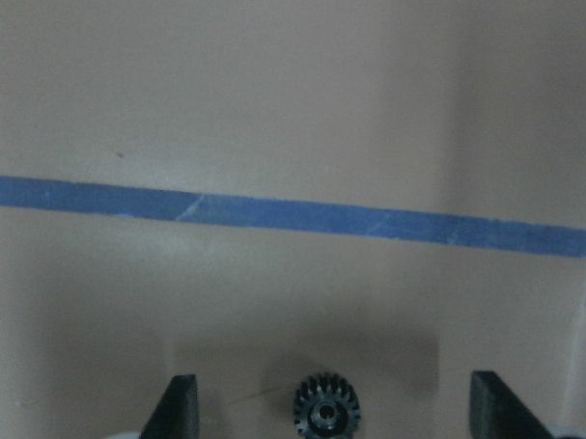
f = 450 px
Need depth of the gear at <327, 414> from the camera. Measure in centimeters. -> Estimated at 15.1 cm.
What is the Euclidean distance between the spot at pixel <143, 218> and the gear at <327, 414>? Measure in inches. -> I'd say 3.6 in.
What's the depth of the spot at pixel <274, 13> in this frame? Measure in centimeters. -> About 14.3 cm.
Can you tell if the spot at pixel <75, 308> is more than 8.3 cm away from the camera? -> Yes
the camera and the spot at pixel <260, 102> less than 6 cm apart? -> No
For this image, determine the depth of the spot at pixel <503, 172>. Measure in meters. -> Looks like 0.147 m.
